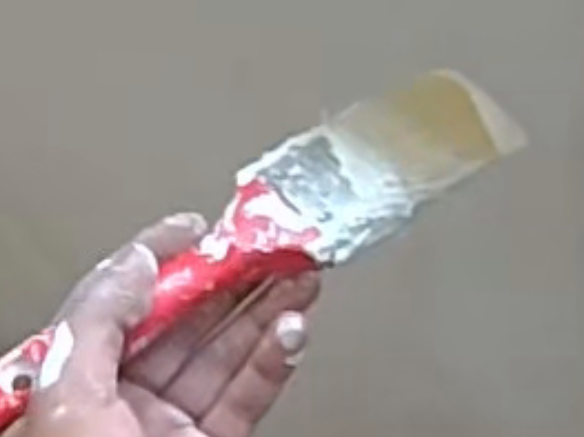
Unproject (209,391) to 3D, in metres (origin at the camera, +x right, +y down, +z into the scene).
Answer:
(-0.028, 0.059, 0.427)

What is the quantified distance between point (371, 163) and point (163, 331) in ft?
0.30

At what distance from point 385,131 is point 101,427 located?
0.509ft

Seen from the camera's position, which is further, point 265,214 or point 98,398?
point 265,214

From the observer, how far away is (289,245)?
0.41 m

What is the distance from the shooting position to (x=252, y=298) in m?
0.43

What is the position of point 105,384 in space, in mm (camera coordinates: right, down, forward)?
(-55, 49, 372)

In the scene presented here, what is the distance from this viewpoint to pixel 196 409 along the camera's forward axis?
0.43 meters

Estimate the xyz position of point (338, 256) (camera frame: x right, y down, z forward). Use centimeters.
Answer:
(1.6, 1.3, 41.6)

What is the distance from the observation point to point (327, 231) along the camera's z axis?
1.372ft

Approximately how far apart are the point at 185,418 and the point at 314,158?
100 millimetres

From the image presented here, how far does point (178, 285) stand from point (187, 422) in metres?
0.05

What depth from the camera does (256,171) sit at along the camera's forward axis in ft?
1.44

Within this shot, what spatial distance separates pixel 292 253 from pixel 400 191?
44mm

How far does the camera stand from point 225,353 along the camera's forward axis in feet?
1.39

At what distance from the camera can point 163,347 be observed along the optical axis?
1.414 feet

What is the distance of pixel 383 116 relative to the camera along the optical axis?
458mm

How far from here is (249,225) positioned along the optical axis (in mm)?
423

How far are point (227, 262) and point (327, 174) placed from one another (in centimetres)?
4.9

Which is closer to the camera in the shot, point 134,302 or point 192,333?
point 134,302

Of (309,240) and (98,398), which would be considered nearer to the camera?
(98,398)
